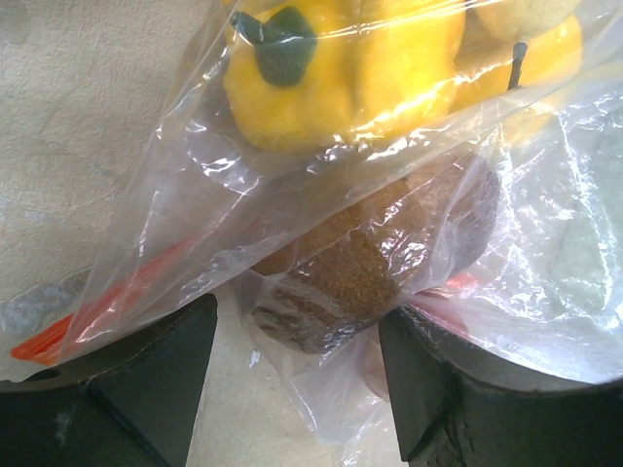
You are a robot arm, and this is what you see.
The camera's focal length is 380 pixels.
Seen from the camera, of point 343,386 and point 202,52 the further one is point 343,386.
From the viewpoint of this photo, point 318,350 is 129 mm away.
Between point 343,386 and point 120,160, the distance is 147 mm.
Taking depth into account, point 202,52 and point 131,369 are 103 mm apart.
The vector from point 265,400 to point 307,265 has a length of 93 mm.
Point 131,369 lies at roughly 79 mm from the camera.
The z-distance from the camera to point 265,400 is 180 mm.
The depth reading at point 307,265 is 120 mm.
